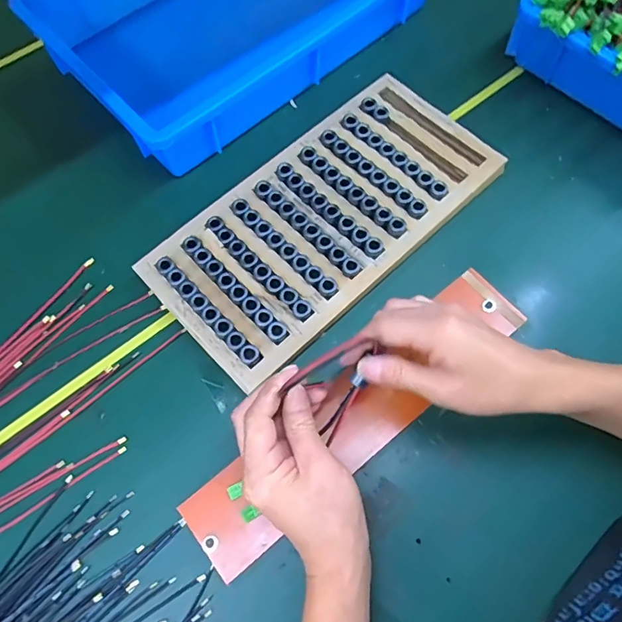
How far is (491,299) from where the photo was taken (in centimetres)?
45.4

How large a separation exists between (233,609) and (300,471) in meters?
0.135

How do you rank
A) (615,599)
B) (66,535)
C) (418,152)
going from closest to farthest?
(615,599) → (66,535) → (418,152)

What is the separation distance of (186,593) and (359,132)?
0.456m

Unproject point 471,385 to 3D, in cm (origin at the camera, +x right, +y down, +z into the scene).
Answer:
(11.2, 5.2, 33.4)

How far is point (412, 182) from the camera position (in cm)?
47.9

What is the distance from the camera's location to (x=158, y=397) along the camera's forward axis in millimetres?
437

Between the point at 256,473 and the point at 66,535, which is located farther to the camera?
the point at 66,535

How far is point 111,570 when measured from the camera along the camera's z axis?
0.381 meters

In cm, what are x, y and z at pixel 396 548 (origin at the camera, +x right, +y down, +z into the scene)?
(6.9, 19.2, 38.6)

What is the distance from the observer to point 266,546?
1.245 ft

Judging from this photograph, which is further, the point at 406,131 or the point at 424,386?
the point at 406,131

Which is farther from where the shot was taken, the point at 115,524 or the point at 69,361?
the point at 69,361

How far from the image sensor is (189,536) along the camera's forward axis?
1.275 ft

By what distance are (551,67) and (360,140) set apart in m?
0.230

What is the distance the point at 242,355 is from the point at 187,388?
66 mm

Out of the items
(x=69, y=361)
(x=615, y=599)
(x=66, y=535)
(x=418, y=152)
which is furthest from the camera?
(x=418, y=152)

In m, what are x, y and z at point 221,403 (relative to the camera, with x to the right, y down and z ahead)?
(-0.081, 0.084, 0.435)

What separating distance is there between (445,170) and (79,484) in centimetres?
45.7

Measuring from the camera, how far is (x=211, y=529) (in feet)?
1.258

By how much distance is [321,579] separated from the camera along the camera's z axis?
322mm

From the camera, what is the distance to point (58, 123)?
22.66 inches

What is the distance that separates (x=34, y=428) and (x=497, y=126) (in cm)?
57.5
